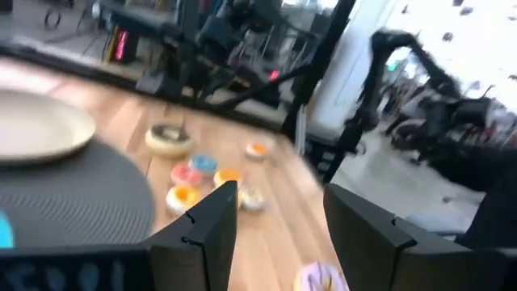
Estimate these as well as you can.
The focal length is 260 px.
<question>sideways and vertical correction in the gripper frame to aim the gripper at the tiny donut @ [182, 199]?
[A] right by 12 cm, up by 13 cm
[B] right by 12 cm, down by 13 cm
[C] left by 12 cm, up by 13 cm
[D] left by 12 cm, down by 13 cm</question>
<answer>D</answer>
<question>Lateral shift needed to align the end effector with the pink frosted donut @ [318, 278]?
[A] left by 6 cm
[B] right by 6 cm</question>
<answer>B</answer>
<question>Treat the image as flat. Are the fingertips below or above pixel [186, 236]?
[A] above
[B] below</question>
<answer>A</answer>
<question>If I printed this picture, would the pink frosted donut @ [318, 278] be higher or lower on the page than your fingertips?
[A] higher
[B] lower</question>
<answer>B</answer>
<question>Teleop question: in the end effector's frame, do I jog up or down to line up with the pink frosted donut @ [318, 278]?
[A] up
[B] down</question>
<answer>B</answer>
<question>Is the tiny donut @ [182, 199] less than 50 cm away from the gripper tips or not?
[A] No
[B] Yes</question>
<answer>B</answer>
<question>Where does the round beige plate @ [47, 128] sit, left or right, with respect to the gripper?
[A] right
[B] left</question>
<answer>B</answer>
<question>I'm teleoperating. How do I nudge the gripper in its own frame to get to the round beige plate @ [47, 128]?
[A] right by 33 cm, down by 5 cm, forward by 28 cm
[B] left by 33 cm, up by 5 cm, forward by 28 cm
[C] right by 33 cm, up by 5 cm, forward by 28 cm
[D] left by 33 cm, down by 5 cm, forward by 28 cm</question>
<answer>D</answer>
